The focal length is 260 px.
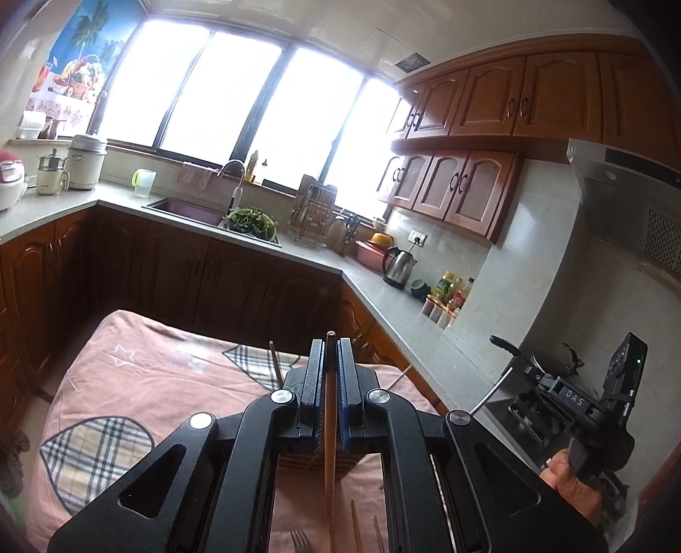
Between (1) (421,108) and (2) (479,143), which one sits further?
(1) (421,108)

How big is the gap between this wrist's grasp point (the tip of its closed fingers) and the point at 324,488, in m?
0.348

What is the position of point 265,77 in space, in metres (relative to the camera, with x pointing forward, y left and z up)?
(1.526, 0.474, 1.540)

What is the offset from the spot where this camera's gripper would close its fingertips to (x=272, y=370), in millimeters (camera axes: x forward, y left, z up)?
(421, 122, -168)

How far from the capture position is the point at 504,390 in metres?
0.720

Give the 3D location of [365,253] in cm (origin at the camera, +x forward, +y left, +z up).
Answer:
(181.6, -26.3, 17.8)

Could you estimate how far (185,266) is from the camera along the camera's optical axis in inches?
47.52

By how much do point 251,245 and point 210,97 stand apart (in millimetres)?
1324

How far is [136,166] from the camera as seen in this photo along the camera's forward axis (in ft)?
4.412

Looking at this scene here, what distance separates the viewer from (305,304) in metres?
1.463

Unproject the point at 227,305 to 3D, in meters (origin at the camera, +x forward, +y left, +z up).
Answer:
(1.354, 0.544, -0.141)

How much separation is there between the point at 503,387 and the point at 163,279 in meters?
1.623

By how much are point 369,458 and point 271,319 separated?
3.684 ft

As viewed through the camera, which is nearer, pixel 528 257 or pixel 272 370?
pixel 272 370

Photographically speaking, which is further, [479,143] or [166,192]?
[166,192]

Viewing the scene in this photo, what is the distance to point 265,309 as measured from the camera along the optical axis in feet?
4.659

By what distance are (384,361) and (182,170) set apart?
1649 millimetres

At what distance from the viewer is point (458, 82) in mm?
1037

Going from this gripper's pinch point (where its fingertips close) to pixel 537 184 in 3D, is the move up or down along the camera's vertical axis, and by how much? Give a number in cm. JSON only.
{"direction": "up", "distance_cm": 41.4}

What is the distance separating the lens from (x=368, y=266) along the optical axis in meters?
1.816

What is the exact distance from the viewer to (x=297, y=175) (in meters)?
1.897

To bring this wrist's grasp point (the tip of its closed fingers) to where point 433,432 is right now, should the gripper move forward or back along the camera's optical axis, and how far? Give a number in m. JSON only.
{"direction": "back", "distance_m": 0.066}

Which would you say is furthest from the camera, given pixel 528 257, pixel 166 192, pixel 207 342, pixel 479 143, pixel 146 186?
pixel 166 192

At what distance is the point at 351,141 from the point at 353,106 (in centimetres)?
31.1

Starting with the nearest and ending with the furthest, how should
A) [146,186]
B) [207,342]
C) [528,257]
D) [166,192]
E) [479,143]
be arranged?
[207,342]
[528,257]
[479,143]
[146,186]
[166,192]

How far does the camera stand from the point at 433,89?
124.9cm

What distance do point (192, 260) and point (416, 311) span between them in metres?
1.159
